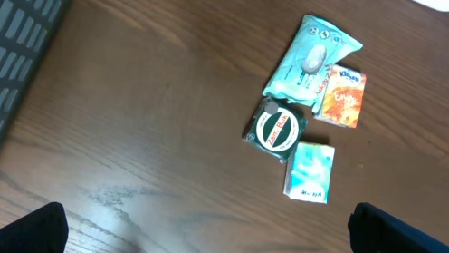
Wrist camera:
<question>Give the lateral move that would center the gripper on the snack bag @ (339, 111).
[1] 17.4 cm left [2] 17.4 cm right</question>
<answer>2</answer>
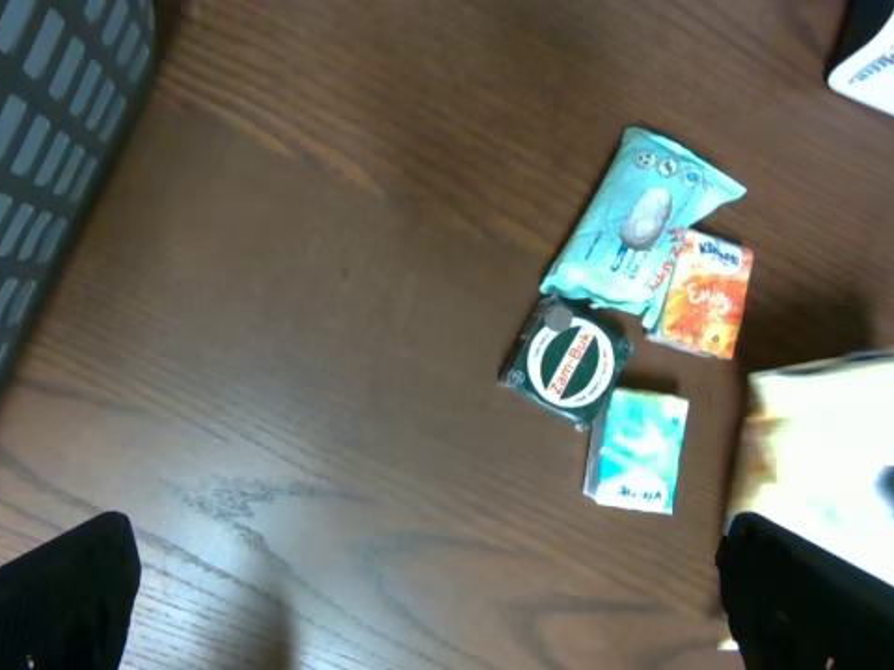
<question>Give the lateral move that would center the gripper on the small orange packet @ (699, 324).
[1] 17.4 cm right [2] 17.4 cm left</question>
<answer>1</answer>
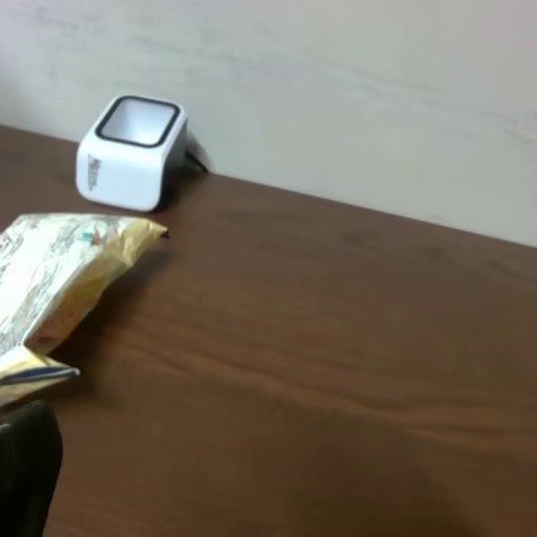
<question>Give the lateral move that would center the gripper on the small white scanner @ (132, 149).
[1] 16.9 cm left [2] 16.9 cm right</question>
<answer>1</answer>
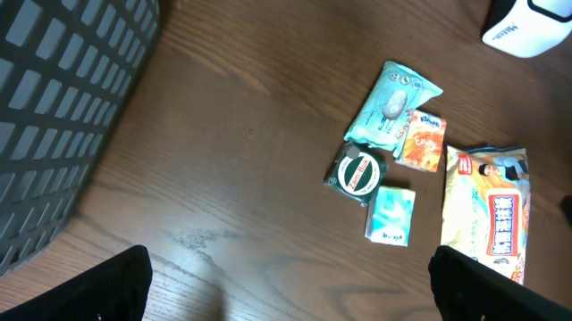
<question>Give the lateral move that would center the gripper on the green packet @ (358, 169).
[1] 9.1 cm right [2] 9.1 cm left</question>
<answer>1</answer>
